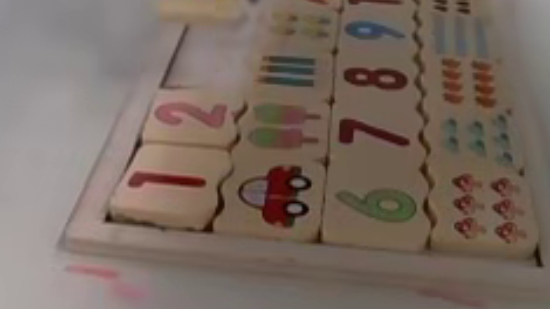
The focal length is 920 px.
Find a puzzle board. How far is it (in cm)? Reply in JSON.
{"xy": [342, 132], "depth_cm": 27.6}
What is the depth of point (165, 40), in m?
0.325
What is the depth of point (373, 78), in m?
0.302
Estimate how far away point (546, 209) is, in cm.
24.8
